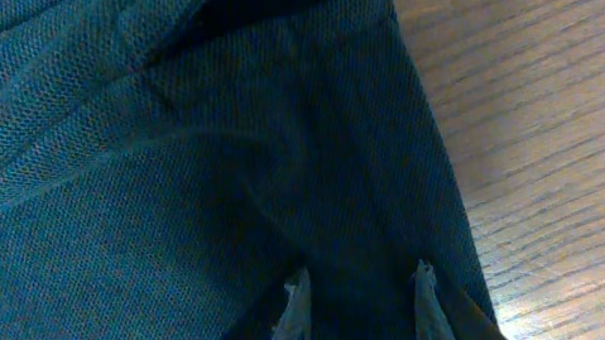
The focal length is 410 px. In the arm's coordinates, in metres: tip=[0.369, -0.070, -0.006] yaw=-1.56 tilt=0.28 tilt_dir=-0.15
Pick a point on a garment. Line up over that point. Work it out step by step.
Garment: at (203, 153)
Where the gripper would land: (359, 286)
Offset right in the picture ≈ -0.034 m
Offset up in the picture ≈ 0.032 m
Picture right, in the arm's axes = (cos(yaw), sin(yaw)) = (cos(-1.56), sin(-1.56)) = (0.011, -1.000)
Picture up, in the arm's axes = (-sin(yaw), cos(yaw)) = (1.000, 0.011)
Move = offset right * picture right + offset up * picture up = -0.034 * (0.011, -1.000) + 0.032 * (1.000, 0.011) = (0.032, 0.034) m
New position = tip + move = (0.369, -0.070) + (0.032, 0.034) = (0.401, -0.036) m
Length of the move = sqrt(0.032^2 + 0.034^2) = 0.047 m
Lined up before the move (within 0.02 m)? 0.047 >= 0.02, so no
